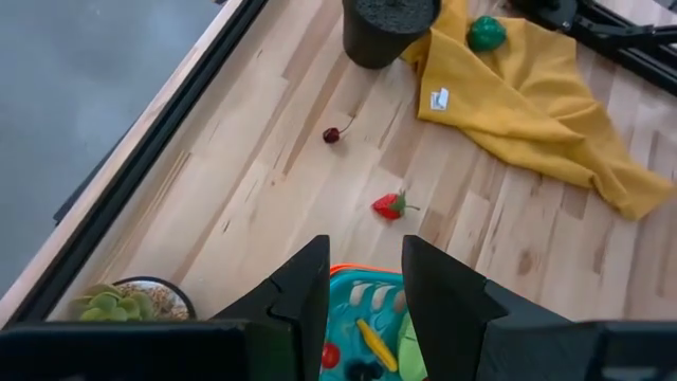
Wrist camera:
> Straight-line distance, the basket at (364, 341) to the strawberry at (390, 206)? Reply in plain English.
They're about 15.6 cm apart.
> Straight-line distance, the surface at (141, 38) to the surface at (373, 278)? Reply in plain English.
They're about 143.6 cm apart.
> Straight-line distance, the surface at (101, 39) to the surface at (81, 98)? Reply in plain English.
They're about 24.9 cm apart.
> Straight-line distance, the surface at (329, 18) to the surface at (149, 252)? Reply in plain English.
They're about 38.9 cm apart.
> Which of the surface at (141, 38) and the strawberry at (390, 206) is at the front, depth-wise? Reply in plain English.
The strawberry at (390, 206).
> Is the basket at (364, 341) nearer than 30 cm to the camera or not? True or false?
false
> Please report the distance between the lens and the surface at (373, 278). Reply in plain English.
It's 31.4 cm away.
